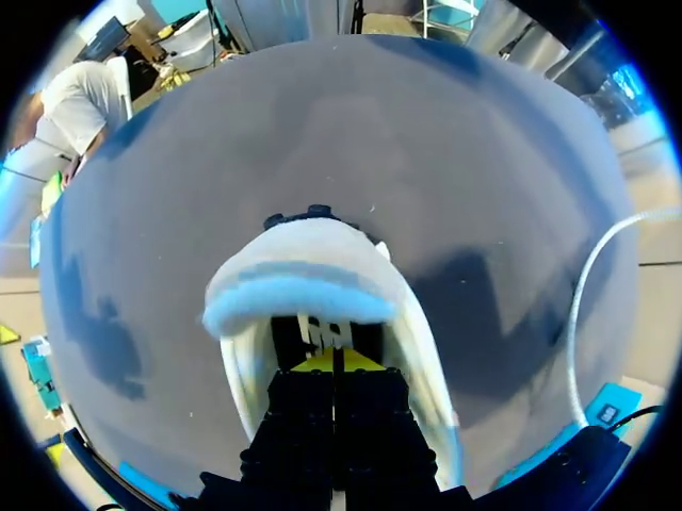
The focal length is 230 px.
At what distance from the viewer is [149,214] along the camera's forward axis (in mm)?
163

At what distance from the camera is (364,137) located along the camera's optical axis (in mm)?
163

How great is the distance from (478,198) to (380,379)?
165 mm

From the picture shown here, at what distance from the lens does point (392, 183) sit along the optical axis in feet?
0.53

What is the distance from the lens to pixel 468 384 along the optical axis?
155 millimetres

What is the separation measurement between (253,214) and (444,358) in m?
0.19

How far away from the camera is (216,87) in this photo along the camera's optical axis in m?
0.17

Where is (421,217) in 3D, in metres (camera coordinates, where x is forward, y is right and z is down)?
(0.160, 0.062, -0.032)

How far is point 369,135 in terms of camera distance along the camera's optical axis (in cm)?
16.3

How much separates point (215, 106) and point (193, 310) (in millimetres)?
202

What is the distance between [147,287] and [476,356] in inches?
12.29

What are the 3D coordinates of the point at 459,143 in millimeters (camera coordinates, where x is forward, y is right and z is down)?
(162, 109, -106)

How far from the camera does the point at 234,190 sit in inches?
6.40

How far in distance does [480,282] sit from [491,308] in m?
0.03

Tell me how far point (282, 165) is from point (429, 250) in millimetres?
131

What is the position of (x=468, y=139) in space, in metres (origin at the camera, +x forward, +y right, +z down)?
(0.162, 0.120, -0.112)

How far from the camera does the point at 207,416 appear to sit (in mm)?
156

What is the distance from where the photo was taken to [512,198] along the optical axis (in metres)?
0.16
